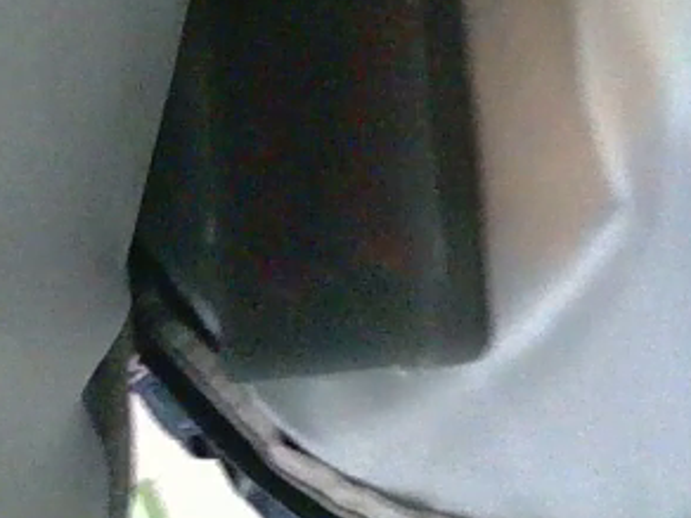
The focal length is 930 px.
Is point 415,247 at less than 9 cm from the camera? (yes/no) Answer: no
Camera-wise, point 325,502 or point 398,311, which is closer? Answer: point 398,311
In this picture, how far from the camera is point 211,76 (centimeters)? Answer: approx. 23 cm
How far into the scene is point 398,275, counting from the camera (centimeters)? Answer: approx. 21 cm
